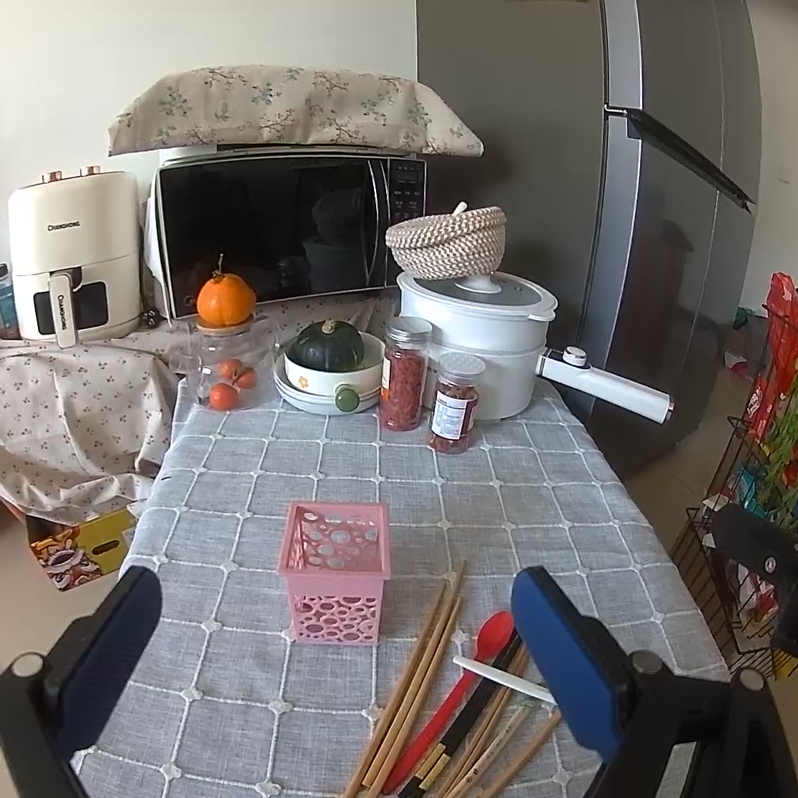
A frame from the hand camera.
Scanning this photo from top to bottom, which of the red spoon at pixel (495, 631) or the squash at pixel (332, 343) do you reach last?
The red spoon.
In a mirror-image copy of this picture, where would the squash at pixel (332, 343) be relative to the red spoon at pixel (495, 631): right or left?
Right.
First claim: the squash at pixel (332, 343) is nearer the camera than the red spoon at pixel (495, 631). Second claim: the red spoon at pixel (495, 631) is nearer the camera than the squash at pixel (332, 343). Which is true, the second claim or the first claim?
The second claim.
